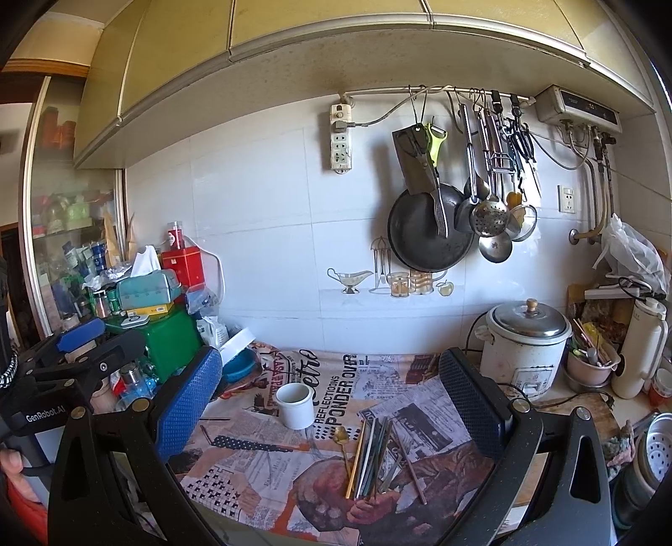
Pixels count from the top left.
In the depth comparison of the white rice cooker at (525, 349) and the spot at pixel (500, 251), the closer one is the white rice cooker at (525, 349).
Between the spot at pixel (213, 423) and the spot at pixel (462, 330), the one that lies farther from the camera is the spot at pixel (462, 330).
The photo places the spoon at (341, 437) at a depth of 52 cm.
